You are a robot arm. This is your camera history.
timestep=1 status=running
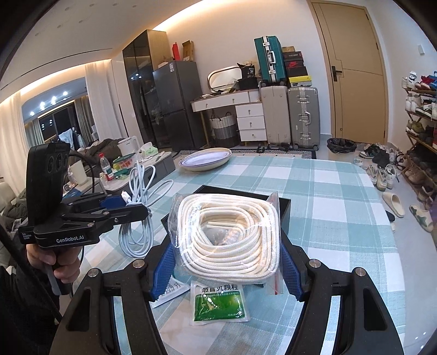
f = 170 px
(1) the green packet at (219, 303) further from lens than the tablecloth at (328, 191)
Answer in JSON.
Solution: {"value": false}
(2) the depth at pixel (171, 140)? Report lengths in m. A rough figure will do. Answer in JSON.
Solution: {"value_m": 2.61}
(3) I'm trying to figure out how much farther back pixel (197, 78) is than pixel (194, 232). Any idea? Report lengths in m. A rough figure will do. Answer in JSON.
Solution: {"value_m": 2.13}
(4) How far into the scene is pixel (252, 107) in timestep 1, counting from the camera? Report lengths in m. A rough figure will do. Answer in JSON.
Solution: {"value_m": 1.83}
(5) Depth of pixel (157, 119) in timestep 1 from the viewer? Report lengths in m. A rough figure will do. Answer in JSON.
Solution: {"value_m": 2.58}
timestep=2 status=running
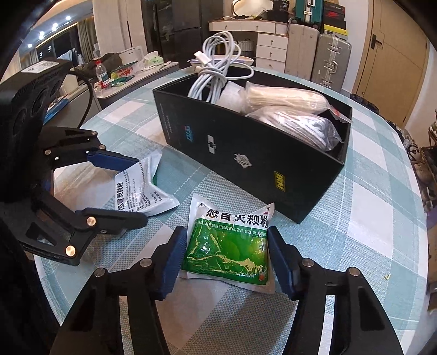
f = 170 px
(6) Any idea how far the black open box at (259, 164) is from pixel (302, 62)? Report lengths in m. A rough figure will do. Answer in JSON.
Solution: {"value_m": 1.90}
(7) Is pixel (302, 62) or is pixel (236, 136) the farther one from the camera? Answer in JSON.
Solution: {"value": "pixel (302, 62)"}
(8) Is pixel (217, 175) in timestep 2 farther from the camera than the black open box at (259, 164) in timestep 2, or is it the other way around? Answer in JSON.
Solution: {"value": "pixel (217, 175) in timestep 2"}
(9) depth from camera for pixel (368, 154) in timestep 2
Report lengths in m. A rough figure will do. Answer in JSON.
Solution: {"value_m": 0.20}
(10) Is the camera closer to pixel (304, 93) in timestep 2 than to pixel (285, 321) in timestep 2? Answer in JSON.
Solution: {"value": false}
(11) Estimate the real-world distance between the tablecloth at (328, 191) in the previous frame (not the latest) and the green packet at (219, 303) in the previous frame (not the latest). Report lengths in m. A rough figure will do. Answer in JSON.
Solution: {"value_m": 0.35}
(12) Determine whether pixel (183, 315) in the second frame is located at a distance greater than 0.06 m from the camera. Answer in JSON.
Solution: {"value": true}
